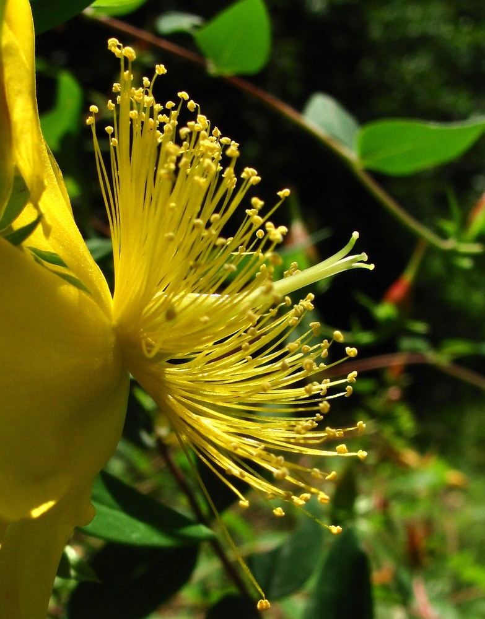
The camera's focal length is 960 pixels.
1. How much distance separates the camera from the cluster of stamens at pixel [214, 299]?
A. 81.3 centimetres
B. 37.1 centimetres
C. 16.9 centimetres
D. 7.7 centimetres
D
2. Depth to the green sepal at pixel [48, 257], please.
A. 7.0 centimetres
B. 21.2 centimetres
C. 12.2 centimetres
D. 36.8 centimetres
A
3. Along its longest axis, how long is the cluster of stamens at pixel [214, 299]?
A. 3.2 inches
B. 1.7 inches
B
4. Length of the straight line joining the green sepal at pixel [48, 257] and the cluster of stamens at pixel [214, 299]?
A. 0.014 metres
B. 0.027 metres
A
